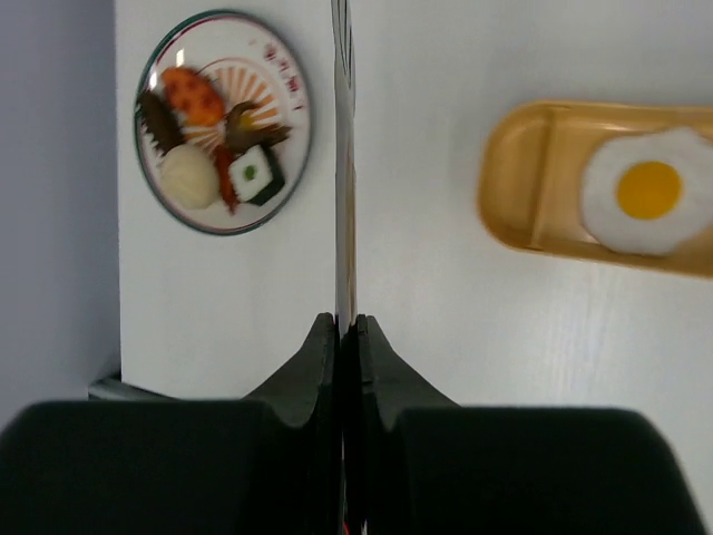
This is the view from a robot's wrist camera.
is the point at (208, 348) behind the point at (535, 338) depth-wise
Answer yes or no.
Yes.
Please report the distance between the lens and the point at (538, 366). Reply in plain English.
It's 350 mm away.
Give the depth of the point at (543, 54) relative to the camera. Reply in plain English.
Depth: 318 mm.
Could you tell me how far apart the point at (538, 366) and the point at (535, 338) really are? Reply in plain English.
About 23 mm, straight-line.
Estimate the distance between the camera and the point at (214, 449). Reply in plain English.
Depth: 32 mm.
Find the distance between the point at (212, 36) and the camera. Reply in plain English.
Looks like 395 mm.
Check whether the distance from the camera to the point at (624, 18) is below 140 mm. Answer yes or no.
No.
